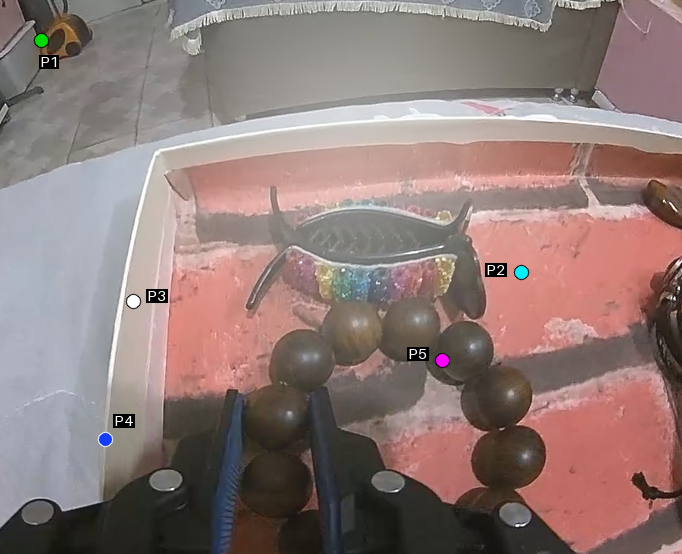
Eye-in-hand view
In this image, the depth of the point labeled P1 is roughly 75 inches.
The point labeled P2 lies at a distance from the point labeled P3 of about 6 inches.
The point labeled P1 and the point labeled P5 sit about 121 inches from each other.
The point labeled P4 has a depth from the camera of 4 inches.
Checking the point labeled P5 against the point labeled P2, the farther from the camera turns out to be the point labeled P2.
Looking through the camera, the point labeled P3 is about 5 inches away.
